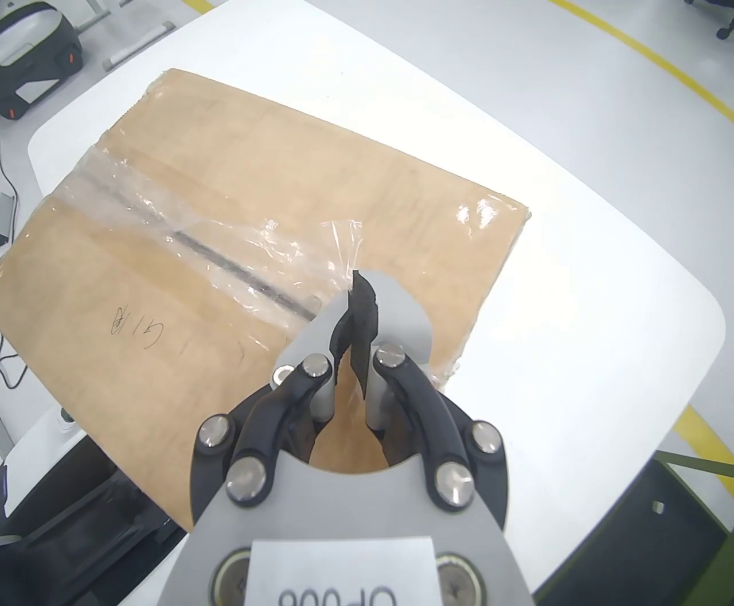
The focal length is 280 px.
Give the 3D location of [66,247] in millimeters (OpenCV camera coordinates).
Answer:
(-196, -31, 177)

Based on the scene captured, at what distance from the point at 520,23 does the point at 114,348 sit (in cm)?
83.3

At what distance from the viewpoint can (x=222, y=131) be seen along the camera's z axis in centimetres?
19.4

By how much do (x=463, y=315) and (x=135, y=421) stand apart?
0.18m

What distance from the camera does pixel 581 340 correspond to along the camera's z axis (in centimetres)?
28.2

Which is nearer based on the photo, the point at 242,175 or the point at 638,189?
the point at 242,175

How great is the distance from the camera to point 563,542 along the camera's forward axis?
0.768 ft

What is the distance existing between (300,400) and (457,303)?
10.0 cm

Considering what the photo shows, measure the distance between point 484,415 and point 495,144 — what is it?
339 millimetres

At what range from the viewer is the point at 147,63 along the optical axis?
0.48 meters

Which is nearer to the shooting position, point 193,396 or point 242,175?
point 193,396

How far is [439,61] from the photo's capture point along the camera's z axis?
1.602 ft

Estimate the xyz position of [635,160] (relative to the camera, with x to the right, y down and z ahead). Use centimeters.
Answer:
(44.3, -20.8, 38.9)

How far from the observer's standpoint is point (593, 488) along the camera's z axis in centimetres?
24.4

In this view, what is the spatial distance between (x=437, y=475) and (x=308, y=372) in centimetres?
4.2

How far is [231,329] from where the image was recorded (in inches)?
5.99

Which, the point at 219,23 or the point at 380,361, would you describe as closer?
the point at 380,361

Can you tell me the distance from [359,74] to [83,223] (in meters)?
0.43

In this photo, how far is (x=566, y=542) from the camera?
0.767 ft

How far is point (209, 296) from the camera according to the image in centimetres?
15.9

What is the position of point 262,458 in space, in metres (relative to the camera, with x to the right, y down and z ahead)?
(-0.020, 0.037, 0.060)

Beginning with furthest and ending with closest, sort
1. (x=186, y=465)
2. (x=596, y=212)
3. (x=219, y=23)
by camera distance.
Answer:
(x=219, y=23), (x=596, y=212), (x=186, y=465)

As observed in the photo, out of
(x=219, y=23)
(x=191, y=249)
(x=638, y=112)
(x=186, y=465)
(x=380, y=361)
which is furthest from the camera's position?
(x=219, y=23)
